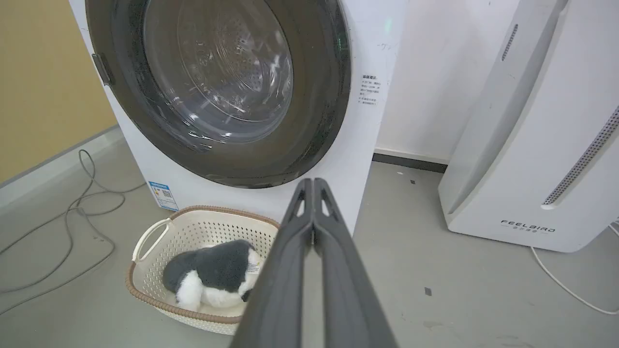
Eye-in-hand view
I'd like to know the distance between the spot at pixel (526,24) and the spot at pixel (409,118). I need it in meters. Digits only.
0.434
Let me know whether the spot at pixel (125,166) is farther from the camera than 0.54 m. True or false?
true
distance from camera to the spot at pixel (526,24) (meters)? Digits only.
0.469
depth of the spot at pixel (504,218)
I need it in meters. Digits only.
0.646
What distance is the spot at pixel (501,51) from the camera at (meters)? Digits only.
0.560
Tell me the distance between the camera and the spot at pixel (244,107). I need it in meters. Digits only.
0.498
